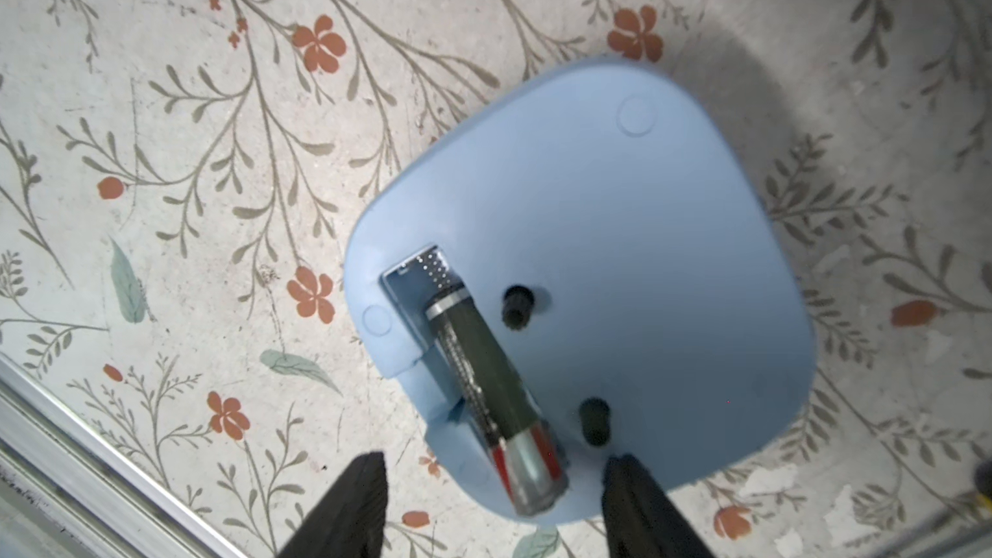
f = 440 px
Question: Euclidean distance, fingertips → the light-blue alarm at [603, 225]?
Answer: Approx. 5.6 centimetres.

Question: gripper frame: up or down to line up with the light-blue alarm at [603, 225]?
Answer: Up.

